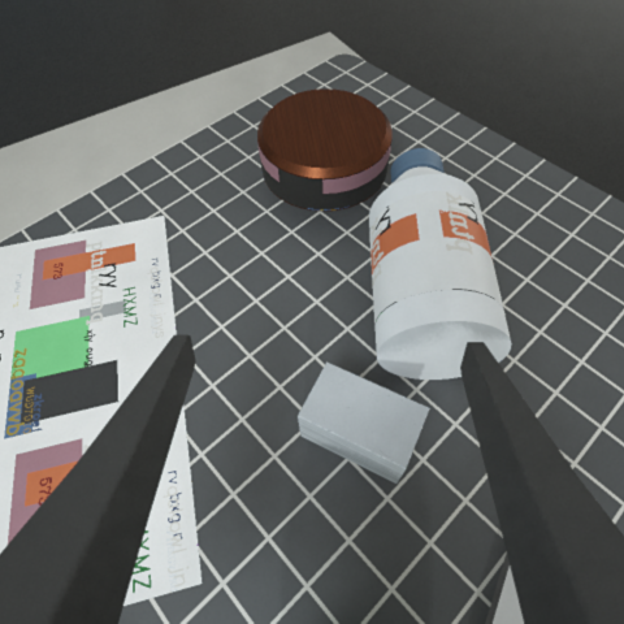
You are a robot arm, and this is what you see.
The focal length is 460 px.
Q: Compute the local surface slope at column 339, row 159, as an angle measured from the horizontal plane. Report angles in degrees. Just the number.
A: 1
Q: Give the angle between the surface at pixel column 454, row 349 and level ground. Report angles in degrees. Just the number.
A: 90
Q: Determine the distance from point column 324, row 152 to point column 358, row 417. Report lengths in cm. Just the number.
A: 16.1
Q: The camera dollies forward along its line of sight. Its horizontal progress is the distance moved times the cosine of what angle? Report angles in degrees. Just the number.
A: 58
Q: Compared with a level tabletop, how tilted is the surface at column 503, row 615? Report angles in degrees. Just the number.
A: 1
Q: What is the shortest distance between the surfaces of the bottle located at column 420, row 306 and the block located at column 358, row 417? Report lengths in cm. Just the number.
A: 1.4
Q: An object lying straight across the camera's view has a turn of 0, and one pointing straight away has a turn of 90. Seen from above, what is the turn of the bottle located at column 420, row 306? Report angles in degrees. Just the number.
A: 89
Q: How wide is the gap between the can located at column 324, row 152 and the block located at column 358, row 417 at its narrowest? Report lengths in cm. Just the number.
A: 11.6
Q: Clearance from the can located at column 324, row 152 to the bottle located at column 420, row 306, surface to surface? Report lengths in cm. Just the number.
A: 0.9
